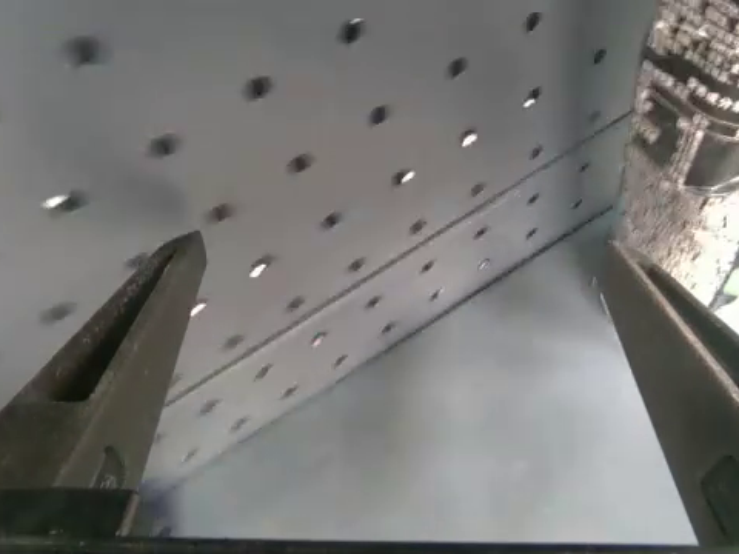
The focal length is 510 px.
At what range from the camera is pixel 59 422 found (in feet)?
0.237

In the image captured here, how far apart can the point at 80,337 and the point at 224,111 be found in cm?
5.6

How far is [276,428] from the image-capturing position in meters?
0.213

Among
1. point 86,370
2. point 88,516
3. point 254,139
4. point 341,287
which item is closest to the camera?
point 88,516

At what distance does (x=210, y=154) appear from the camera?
0.386 feet

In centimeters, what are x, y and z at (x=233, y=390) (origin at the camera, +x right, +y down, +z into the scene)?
(-5.1, 4.2, 18.8)

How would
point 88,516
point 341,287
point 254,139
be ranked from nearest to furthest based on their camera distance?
point 88,516 → point 254,139 → point 341,287

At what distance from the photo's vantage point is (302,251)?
0.155m

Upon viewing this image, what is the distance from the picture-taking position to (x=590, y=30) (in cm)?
14.6

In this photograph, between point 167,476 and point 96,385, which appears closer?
point 96,385

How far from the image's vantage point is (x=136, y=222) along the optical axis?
4.75 inches

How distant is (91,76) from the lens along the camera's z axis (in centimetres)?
9.4

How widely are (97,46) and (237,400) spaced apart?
136 millimetres

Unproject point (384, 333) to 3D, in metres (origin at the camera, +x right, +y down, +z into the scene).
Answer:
(0.006, 0.024, 0.211)

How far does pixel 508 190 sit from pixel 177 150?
0.117m

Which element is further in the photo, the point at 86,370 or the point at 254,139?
the point at 254,139

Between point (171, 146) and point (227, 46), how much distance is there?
0.99 inches

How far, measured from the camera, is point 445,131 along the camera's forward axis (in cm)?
14.8

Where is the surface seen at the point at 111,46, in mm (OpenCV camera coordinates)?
(-47, -42, 92)

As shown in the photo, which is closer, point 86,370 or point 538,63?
point 86,370

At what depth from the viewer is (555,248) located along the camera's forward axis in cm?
22.6

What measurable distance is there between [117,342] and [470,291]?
6.26 inches
